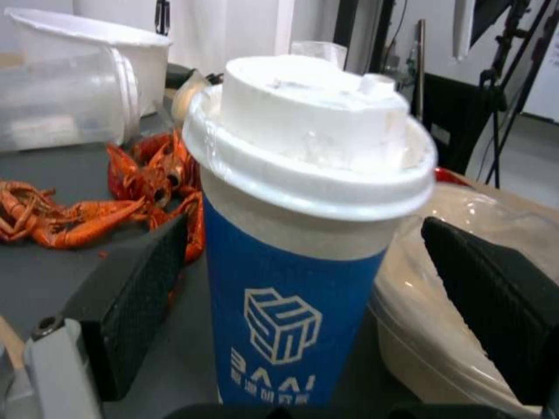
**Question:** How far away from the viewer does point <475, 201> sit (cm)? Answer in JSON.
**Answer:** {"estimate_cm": 25.1}

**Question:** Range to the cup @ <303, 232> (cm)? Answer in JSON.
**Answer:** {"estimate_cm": 7.7}

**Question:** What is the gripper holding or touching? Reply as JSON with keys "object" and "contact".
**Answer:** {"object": "paper cup with a white lid", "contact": "between the fingers, not clearly touching"}

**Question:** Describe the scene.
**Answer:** A lidded paper cup with a printed logo stands on a dark table between two black gripper fingers. Red crayfish lie behind it to the left, near a clear plastic container and a white tub. To the right is a pale plastic-covered container, with stands and other equipment in the background.

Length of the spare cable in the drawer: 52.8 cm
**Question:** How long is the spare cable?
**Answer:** 52.8 cm

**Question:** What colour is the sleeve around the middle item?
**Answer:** Blue

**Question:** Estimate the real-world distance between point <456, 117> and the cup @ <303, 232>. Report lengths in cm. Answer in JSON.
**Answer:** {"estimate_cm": 245.4}

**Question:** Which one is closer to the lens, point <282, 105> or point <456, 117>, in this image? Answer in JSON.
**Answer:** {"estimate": "point <282, 105>"}

